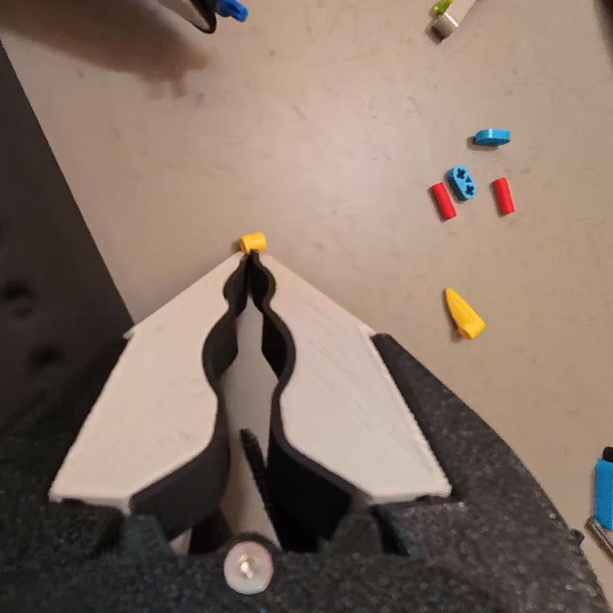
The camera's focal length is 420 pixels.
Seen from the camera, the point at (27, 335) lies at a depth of 4in.
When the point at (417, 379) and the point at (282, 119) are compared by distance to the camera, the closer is the point at (417, 379).
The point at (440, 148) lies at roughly 7in from the camera.
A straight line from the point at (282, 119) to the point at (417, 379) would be 5in long.
